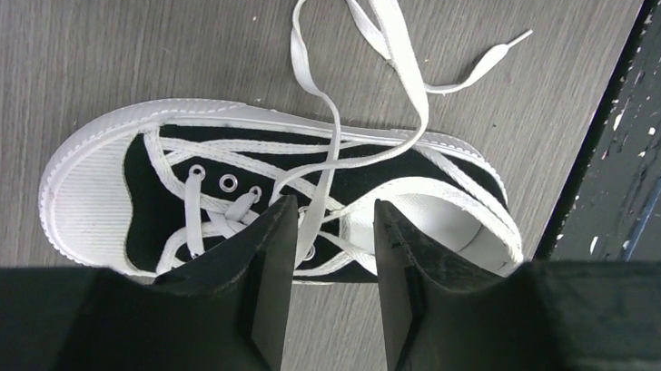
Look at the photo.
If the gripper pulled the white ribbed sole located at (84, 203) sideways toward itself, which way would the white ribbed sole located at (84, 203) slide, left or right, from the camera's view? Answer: Right
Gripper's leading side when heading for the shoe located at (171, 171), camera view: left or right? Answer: Left
